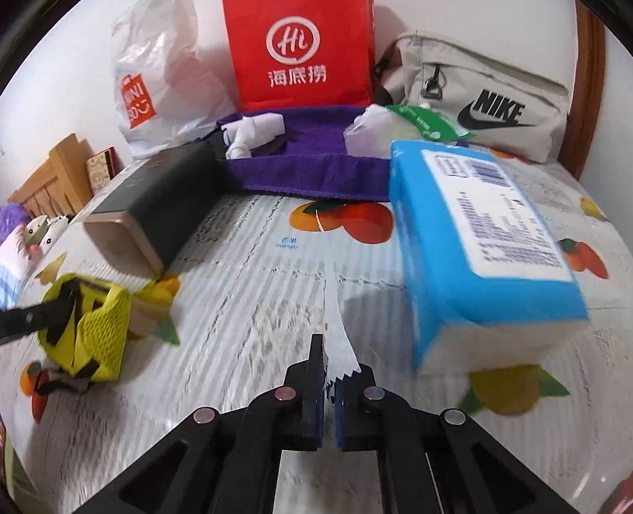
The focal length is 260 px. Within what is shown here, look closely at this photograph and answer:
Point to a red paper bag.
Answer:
[299, 52]

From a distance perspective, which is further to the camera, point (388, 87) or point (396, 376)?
point (388, 87)

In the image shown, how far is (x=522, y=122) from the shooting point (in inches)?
10.76

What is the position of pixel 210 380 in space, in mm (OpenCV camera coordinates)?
(-59, 66, 122)

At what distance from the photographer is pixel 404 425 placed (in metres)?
0.058

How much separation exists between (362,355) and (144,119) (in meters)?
0.493

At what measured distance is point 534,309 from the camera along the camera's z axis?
0.239 feet

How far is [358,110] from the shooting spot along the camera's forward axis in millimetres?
349

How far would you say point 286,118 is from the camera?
37.5cm

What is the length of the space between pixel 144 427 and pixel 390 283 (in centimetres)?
17.8

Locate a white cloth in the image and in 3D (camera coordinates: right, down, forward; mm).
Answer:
(252, 132), at (-80, -156, 292)

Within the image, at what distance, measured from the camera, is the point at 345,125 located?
1.190ft

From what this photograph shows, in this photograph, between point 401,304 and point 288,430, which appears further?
point 401,304

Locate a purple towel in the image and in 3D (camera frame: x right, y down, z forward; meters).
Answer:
(319, 166), at (0.002, -0.076, 0.210)

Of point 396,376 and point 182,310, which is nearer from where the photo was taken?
point 396,376

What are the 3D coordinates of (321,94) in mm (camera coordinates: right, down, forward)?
(5, -261, 358)

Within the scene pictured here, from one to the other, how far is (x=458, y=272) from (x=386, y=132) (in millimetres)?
228

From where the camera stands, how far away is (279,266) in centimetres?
17.8

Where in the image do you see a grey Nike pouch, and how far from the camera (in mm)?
[480, 103], 283 mm

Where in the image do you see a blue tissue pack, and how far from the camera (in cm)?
(484,242), 9.7 cm

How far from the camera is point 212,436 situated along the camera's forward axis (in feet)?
0.180

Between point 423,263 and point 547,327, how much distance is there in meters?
0.064
